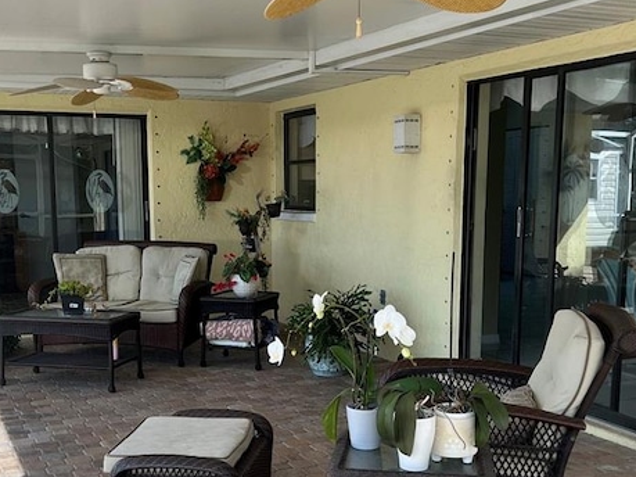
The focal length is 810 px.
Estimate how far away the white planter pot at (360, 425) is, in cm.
289.8
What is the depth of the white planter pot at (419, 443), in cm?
267.8
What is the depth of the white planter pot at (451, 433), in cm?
271.7
